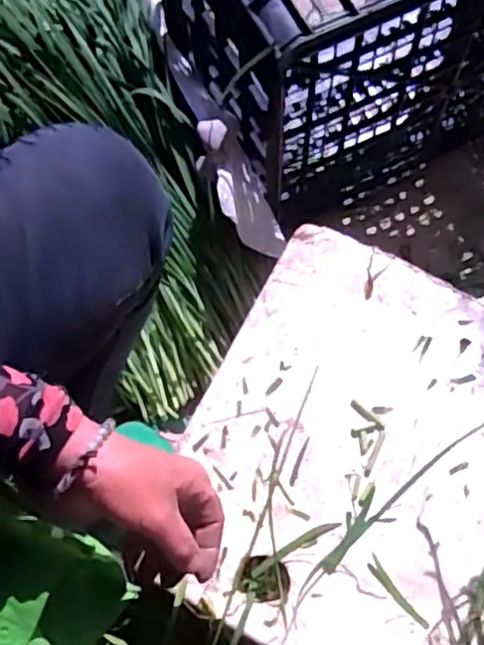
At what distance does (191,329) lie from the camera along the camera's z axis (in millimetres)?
728

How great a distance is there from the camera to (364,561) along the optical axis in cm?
52.6

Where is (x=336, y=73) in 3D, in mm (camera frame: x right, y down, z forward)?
(95, -236, 641)

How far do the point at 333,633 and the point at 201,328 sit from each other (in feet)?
1.190

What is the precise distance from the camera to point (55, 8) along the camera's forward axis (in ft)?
2.407

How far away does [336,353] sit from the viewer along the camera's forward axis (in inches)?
22.48

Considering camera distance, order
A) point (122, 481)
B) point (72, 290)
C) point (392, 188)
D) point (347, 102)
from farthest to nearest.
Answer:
point (392, 188) > point (347, 102) > point (72, 290) > point (122, 481)

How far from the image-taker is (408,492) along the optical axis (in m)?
0.535

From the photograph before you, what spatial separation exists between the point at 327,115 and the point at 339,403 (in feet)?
1.061

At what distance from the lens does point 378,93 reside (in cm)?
71.1

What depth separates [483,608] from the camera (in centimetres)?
49.1

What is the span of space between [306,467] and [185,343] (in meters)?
0.245

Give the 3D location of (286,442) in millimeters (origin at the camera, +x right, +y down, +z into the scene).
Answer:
(42, 111, 559)

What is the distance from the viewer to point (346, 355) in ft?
1.870

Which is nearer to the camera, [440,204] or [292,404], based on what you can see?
[292,404]

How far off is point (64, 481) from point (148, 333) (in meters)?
0.363

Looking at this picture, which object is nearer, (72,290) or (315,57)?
(72,290)

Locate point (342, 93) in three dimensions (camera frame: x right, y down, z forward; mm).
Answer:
(107, -230, 678)

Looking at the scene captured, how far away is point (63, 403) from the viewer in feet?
1.287

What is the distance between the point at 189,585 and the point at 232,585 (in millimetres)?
38

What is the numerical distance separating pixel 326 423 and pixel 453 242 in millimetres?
428

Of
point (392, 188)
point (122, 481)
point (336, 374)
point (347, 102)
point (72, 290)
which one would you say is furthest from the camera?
point (392, 188)

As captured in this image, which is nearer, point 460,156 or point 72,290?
point 72,290
